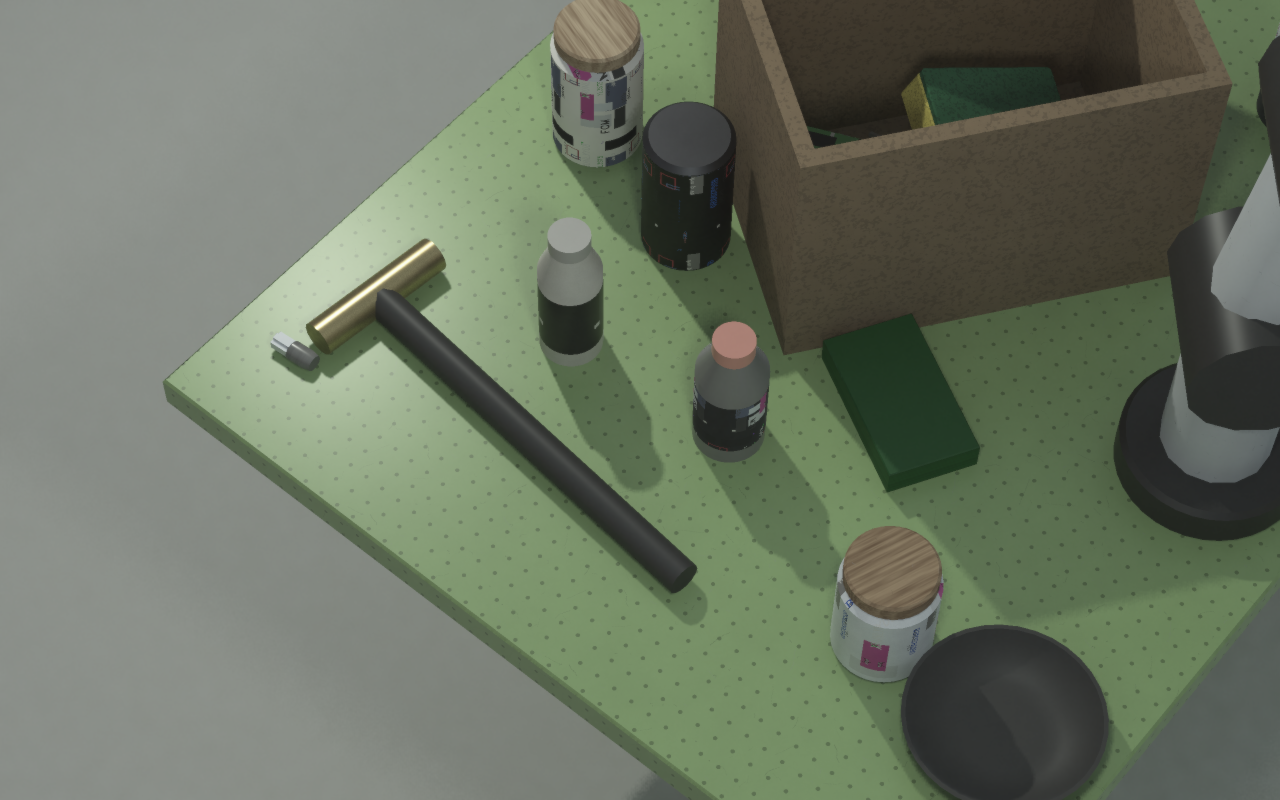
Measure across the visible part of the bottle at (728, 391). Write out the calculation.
Real size ≈ 5.0 cm
Endpoints: (694, 390), (768, 394)
Apparent size = √((768 - 694)² + (394 - 390)²) = 74 px
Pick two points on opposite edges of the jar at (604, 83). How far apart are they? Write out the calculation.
Real size ≈ 6.7 cm
Endpoints: (551, 83), (643, 83)
Apparent size = 643 - 551 = 92 px
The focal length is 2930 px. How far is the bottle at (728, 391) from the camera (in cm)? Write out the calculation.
Distance = focal length × real size / apparent size = 2930 × 5.0 / 74 = 198.0 cm
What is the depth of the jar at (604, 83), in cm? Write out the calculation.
Distance = focal length × real size / apparent size = 2930 × 6.7 / 92 = 213.4 cm
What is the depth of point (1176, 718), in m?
2.63
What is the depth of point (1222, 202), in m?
2.18
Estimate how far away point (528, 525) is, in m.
2.02
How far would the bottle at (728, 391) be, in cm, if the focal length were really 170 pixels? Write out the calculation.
Distance = focal length × real size / apparent size = 170 × 5.0 / 74 = 11.5 cm
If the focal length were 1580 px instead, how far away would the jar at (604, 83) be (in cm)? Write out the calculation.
Distance = focal length × real size / apparent size = 1580 × 6.7 / 92 = 115.1 cm
